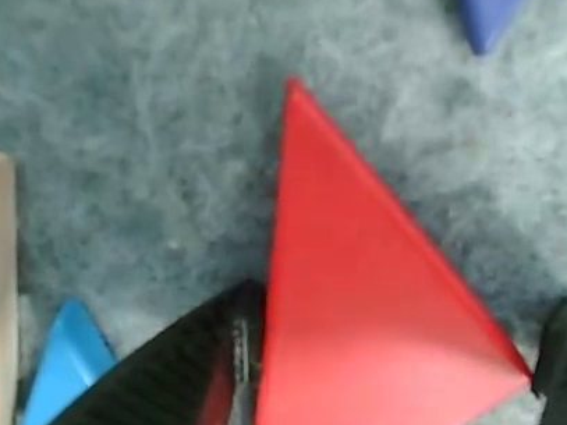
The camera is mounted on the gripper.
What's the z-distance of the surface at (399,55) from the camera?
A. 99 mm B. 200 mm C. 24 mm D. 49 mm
A
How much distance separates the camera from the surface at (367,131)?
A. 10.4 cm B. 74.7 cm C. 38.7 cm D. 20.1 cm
A
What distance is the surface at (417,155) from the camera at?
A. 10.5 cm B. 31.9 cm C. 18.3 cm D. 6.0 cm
A
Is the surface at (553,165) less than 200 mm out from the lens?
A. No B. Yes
B
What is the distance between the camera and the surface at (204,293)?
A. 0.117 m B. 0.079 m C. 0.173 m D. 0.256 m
A
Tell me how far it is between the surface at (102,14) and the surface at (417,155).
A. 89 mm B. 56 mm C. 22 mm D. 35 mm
B
